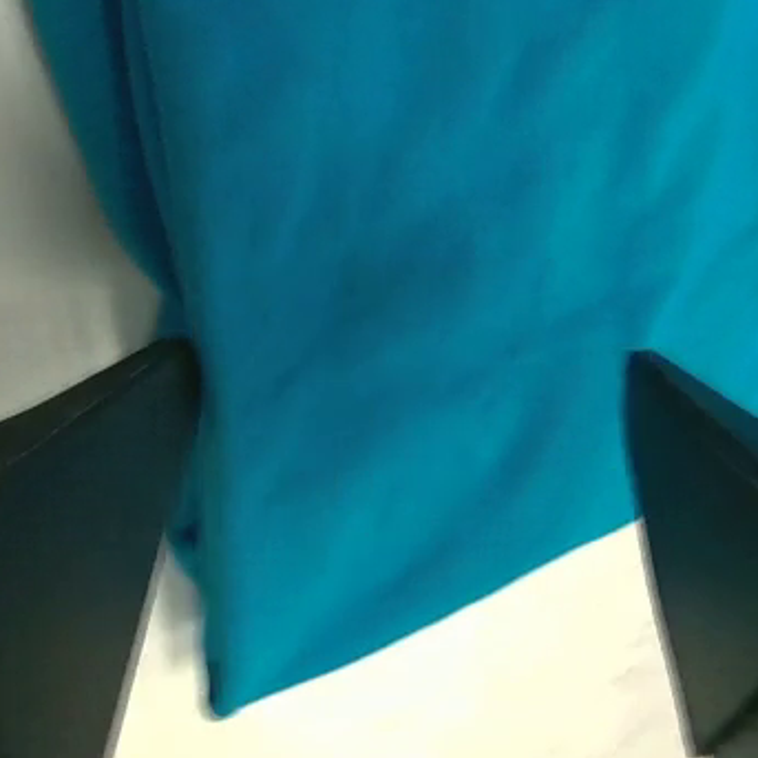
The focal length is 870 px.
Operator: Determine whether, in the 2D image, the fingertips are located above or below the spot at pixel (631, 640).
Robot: above
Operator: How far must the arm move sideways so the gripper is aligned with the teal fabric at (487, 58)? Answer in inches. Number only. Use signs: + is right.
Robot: +0.6
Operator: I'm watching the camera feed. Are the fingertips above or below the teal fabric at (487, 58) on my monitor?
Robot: below
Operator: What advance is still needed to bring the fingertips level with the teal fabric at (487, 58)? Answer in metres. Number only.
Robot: 0.058
